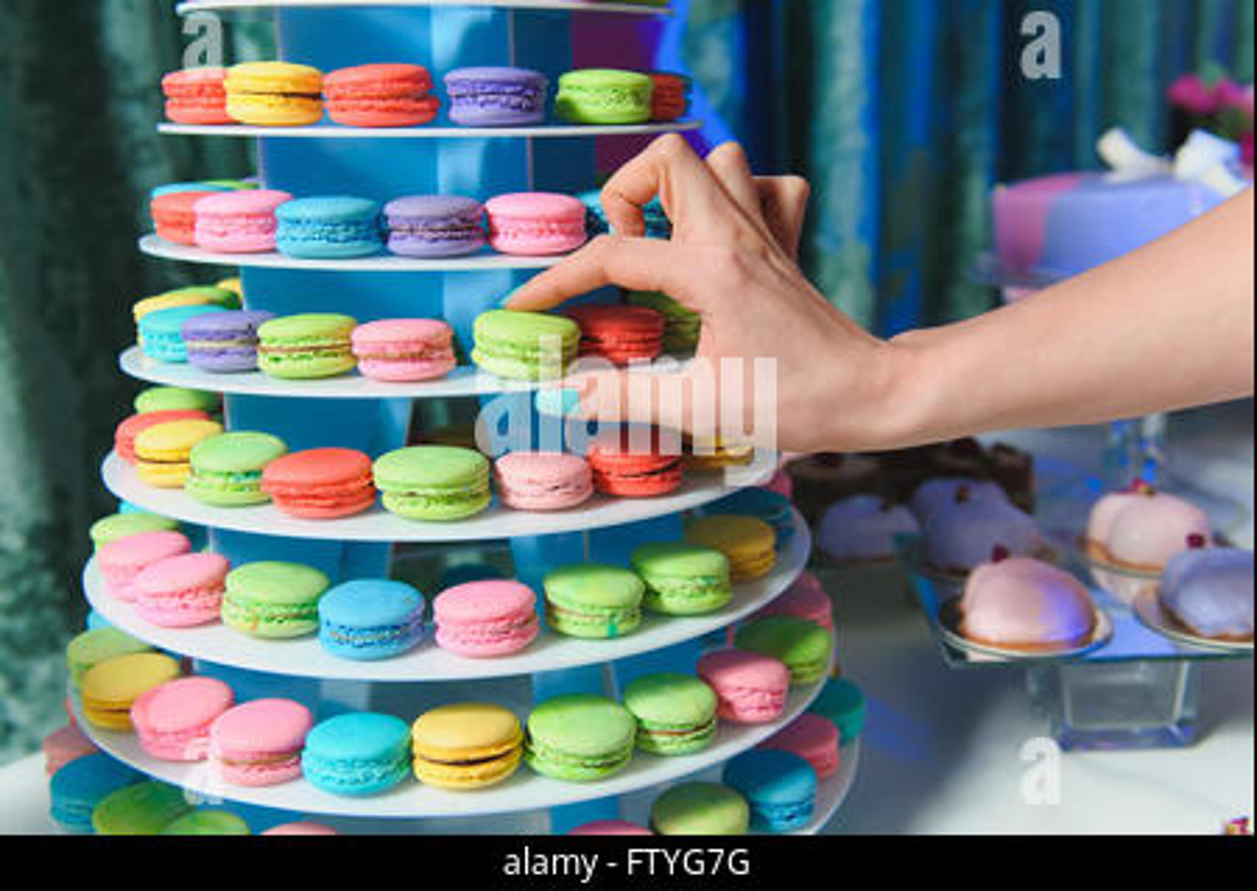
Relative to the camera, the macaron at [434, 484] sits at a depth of 838 mm.
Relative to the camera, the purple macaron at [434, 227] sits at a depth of 852 mm.
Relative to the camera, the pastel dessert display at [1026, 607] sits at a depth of 1046 mm.
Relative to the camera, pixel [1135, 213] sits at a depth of 1340 mm.
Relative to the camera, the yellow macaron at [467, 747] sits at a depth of 850 mm.
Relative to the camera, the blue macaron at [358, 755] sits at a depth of 847 mm.
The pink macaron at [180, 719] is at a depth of 884 mm.
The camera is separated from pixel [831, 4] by 1410 mm.
